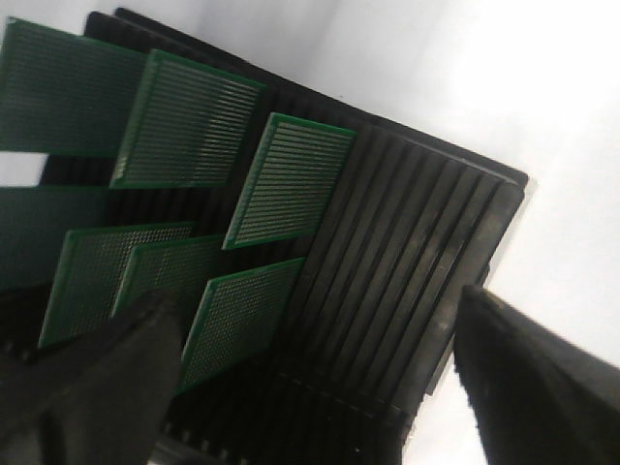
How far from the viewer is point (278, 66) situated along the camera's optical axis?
0.954 feet

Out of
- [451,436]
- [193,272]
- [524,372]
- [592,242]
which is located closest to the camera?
[524,372]

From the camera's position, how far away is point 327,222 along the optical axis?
0.26 m

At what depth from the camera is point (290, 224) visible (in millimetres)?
234

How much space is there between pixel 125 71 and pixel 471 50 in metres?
0.19

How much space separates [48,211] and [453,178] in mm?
208

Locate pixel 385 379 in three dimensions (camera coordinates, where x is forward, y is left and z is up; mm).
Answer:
(263, -41, -91)

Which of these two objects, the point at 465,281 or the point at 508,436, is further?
the point at 465,281

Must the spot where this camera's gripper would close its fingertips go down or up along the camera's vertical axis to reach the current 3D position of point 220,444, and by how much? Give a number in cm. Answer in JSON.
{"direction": "down", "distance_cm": 7.2}

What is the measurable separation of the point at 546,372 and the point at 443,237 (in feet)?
0.57

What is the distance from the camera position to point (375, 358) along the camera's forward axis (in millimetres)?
264

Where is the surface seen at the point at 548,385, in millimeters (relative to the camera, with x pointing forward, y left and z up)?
(75, -37, -27)

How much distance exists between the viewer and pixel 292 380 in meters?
0.27

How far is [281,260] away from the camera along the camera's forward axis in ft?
0.87

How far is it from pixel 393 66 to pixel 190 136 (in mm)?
129

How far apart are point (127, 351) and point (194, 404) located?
0.16 meters

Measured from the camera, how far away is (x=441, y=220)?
0.24 m

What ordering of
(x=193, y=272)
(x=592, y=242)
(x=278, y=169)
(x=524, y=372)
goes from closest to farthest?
(x=524, y=372)
(x=278, y=169)
(x=193, y=272)
(x=592, y=242)

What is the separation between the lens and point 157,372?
0.336 feet

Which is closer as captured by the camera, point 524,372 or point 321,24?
point 524,372

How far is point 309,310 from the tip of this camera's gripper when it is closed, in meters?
0.15

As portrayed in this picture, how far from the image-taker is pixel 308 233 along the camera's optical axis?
0.26 meters

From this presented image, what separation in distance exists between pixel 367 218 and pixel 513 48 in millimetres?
127

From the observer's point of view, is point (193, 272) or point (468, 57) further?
point (468, 57)

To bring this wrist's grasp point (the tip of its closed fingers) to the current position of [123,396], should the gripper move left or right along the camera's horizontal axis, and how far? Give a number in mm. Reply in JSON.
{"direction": "left", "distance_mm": 34}

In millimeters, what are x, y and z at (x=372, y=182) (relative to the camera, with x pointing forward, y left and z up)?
(252, -33, 16)

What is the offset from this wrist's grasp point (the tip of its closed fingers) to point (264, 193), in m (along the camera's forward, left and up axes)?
(0.087, 0.019, 0.042)
